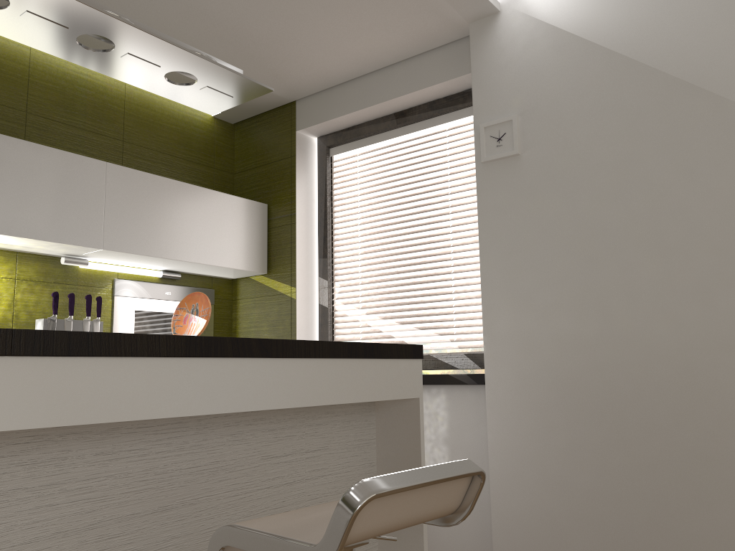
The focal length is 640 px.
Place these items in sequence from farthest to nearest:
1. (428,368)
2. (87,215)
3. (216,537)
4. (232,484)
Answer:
(428,368), (87,215), (232,484), (216,537)

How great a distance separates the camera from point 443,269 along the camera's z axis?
12746 mm

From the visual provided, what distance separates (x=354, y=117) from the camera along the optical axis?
144 inches

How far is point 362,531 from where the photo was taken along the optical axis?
3.71ft

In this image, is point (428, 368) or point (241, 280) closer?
point (428, 368)

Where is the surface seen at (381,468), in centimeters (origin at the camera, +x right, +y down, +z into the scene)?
(5, 73, 242)

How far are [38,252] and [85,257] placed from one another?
8.7 inches

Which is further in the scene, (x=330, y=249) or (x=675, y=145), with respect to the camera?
(x=330, y=249)

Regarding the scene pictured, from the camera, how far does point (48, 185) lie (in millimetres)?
2837

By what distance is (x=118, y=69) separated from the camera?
6.53ft

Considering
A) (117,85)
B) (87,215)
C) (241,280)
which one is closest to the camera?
(87,215)

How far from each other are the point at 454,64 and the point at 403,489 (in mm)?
2548

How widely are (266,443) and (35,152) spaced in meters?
1.76

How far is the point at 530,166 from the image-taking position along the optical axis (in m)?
2.76

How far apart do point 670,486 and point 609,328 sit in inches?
23.7

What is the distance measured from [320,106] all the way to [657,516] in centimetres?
270

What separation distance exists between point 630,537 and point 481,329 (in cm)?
114

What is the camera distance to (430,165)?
3.45 metres

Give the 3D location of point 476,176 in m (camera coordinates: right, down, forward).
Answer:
(0.50, -0.46, 2.92)

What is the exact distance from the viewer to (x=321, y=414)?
222 centimetres

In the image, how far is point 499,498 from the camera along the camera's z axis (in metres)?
2.68

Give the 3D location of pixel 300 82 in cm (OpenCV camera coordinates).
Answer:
(-38, -110, 361)
